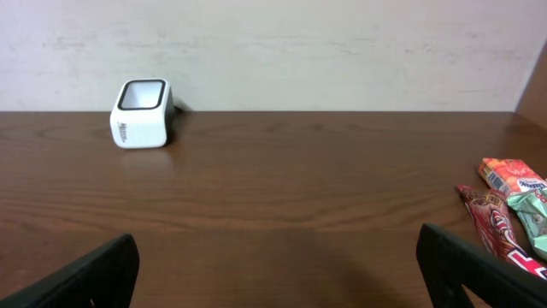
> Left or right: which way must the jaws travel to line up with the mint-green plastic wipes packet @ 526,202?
Right
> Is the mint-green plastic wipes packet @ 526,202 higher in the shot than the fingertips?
Yes
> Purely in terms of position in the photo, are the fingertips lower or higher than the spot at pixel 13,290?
Higher
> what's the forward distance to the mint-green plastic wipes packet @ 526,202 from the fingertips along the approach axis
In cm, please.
20.6 centimeters
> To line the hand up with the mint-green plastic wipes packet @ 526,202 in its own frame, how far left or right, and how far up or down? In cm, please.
Right 30.5 centimeters and down 11.9 centimeters
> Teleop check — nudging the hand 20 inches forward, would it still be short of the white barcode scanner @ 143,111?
No
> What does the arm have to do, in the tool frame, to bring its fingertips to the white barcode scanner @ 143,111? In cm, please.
Left 21.4 centimeters, down 5.6 centimeters and forward 37.0 centimeters
